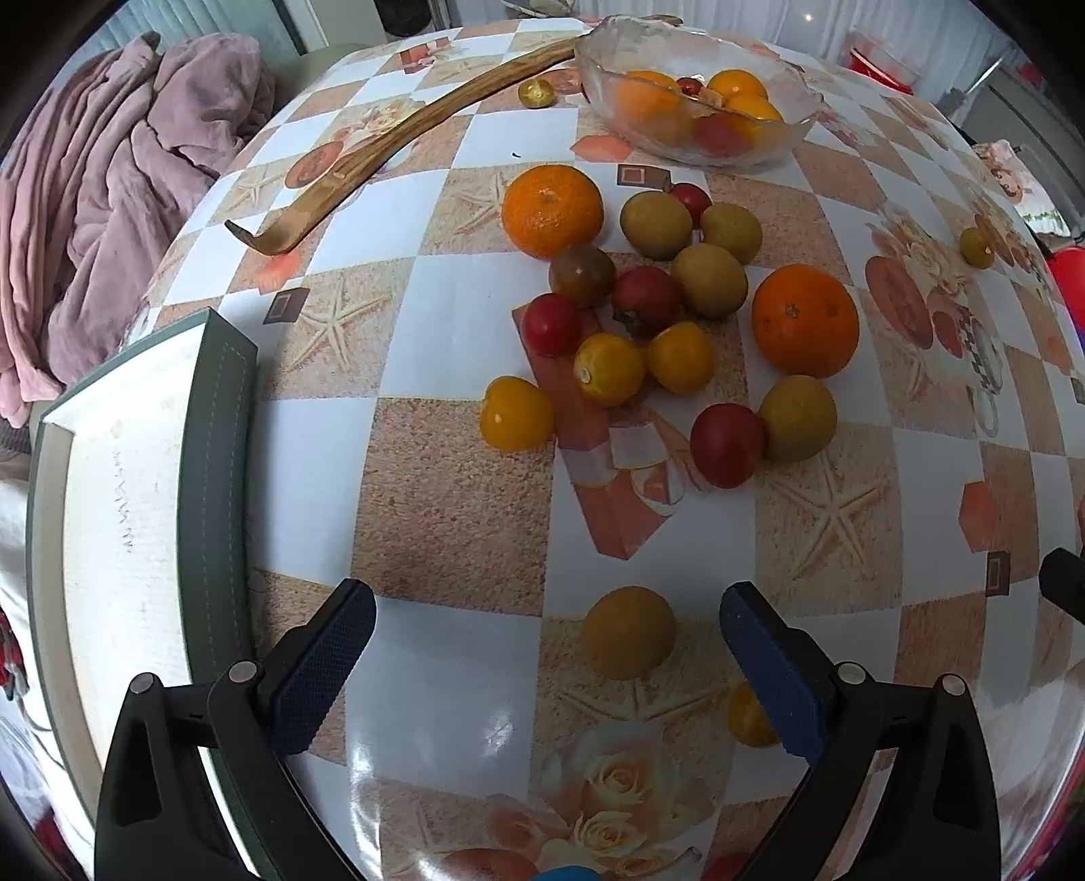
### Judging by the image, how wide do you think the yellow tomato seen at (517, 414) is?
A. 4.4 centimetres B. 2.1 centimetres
B

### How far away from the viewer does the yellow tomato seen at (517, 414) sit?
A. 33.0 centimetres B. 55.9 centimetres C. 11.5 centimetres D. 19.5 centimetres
C

